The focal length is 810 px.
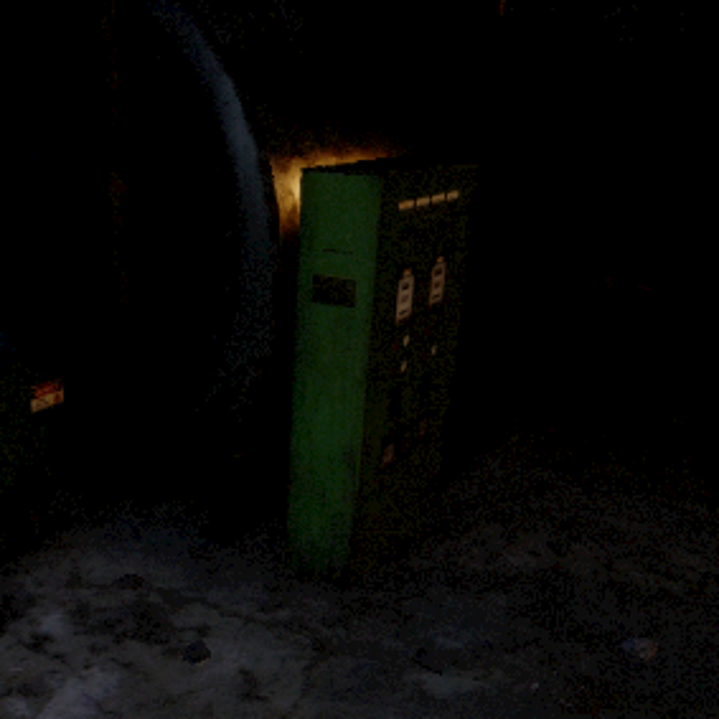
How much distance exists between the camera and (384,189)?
4372mm

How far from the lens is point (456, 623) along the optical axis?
4.78 m

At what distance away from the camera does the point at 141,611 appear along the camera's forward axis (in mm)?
4558

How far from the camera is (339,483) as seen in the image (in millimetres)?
4849

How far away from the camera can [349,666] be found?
169 inches

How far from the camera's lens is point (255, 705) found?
12.8 ft

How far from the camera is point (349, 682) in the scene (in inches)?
164

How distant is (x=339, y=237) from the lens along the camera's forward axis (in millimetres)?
4497
